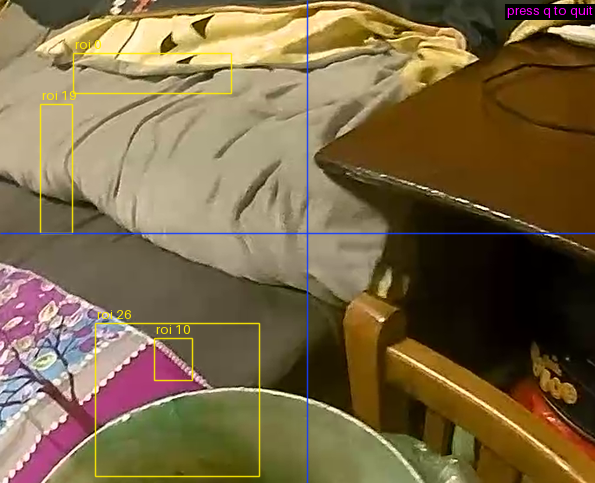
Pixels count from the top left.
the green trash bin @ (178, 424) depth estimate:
30.5cm
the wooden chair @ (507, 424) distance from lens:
27.0cm
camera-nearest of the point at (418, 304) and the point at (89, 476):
the point at (89, 476)
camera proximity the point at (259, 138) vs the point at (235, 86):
the point at (259, 138)
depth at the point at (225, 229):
47.3cm
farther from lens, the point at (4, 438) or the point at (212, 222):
the point at (212, 222)
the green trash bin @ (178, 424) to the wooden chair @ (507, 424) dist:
19.6cm
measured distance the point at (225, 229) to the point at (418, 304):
18.1cm
